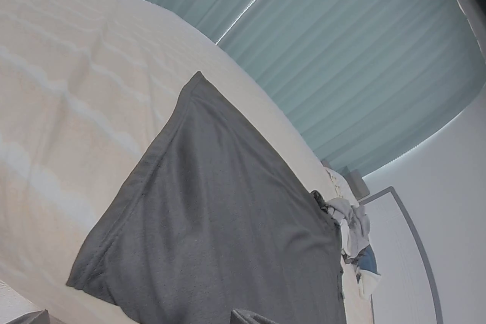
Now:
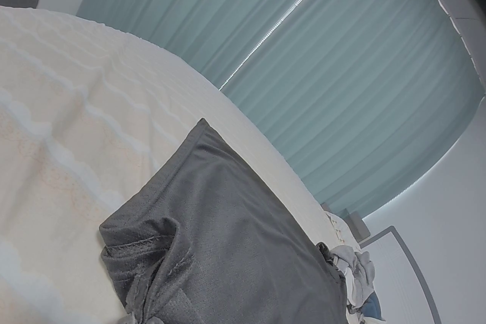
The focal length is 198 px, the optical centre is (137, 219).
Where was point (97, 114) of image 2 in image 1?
[102, 71]
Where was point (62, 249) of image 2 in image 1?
[90, 174]
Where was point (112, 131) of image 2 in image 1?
[116, 85]
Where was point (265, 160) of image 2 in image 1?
[261, 112]
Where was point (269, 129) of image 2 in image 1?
[268, 83]
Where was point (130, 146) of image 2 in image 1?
[133, 97]
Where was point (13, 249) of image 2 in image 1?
[53, 175]
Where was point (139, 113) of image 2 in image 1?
[138, 69]
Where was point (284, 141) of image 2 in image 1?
[284, 96]
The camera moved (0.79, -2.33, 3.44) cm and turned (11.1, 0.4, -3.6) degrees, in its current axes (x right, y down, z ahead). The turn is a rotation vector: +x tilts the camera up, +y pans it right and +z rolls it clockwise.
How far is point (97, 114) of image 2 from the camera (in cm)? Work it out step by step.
Match in image 1: (102, 71)
Lens distortion: too large to triangulate
Depth by eye ≈ 17.6 cm
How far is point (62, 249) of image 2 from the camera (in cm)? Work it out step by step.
Match in image 1: (90, 174)
Lens distortion: small
Corrected for the turn = (90, 174) rotated by (-11.1, -0.4, 3.6) degrees = (91, 210)
Shift in y = 210 - 249 = -39 px
Pixels from centre = 210 - 219 = -9 px
Depth = (focal length × move down - pixels from centre × move ahead) / shift = (198 × (-2.33) - (-9) × 3.44) / (-39) = (-461.34 - (-30.96)) / (-39) = -430.38 / (-39) = 11.0 cm
